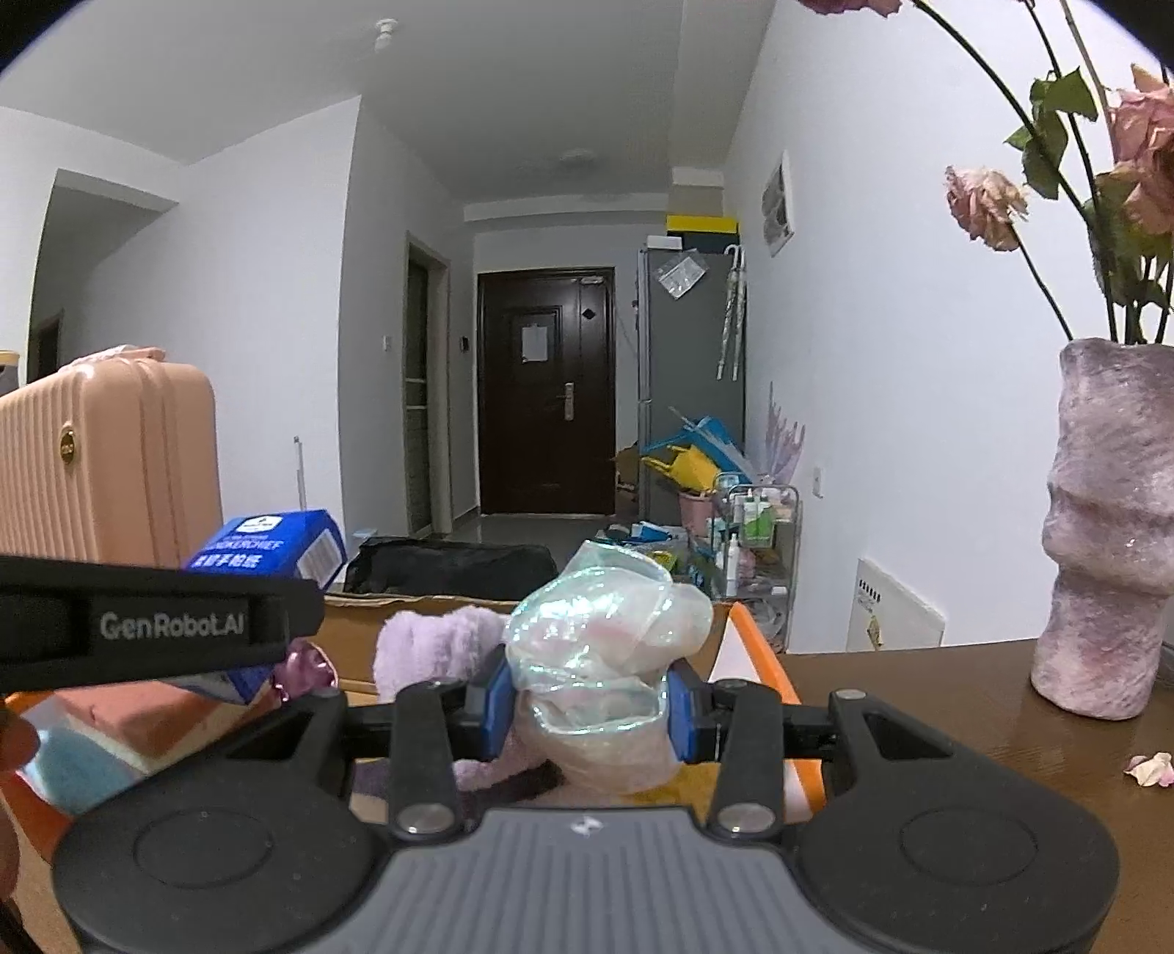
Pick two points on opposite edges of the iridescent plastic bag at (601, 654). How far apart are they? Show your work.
Actual size ≈ 6.2 cm
Opposite edges: (572, 783), (625, 549)
Size in pixels = √((625 - 572)² + (783 - 549)²) = 240 px
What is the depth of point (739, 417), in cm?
276.4
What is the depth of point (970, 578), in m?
0.744
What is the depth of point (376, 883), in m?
0.043
